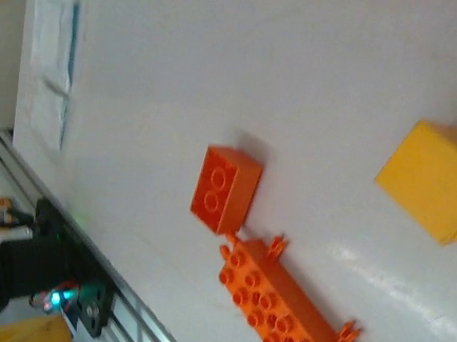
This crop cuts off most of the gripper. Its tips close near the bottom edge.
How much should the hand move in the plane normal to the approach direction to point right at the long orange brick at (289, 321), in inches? Right 0.3 in, down 3.5 in
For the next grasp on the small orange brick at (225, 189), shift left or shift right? Left
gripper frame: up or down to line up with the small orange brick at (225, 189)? Down
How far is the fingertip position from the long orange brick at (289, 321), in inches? Around 5.2 in
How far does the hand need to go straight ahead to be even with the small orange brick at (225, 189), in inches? Around 6.3 in
